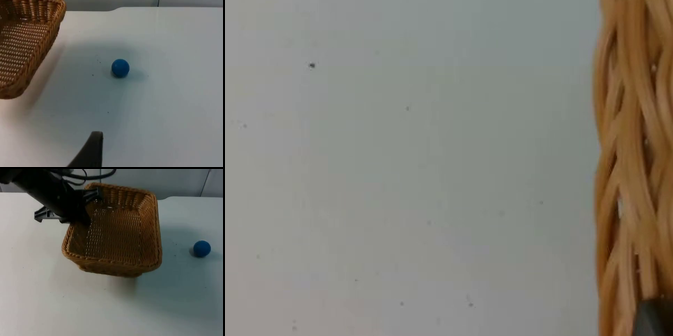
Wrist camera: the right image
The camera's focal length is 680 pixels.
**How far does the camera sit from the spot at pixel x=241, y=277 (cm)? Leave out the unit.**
18.9

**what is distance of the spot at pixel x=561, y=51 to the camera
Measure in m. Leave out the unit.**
0.242

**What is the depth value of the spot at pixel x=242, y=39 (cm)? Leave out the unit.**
19.3

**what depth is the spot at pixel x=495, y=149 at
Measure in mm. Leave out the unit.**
228

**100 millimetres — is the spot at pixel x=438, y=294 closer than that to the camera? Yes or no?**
No.

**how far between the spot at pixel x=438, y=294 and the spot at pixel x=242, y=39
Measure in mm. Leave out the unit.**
95

